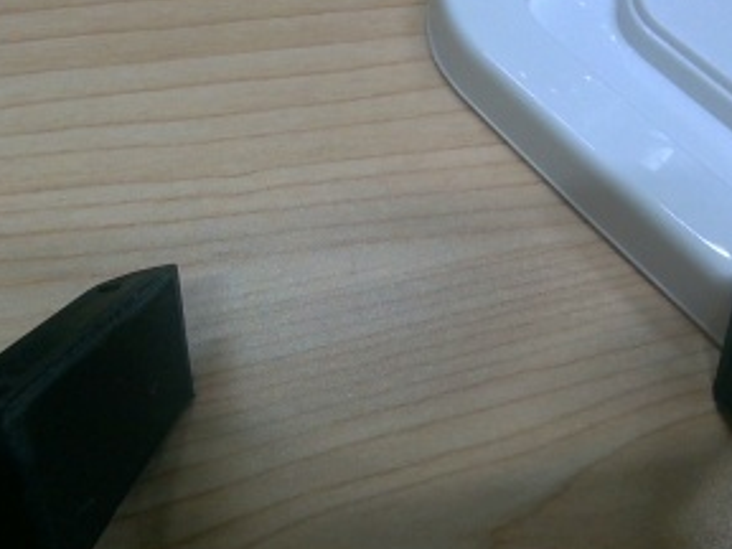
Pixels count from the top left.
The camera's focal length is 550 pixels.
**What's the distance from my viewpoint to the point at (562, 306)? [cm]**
Close to 10.4 cm.

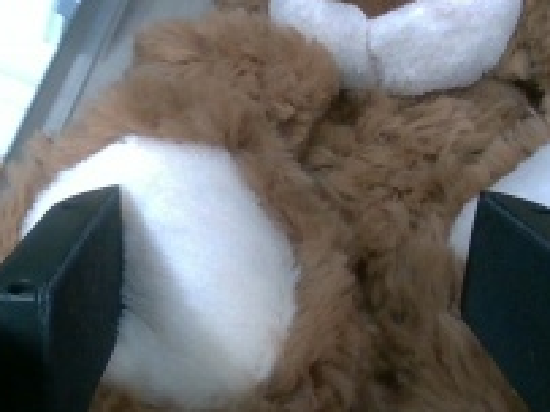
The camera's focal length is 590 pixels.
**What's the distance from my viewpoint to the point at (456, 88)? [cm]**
Close to 15.0 cm.

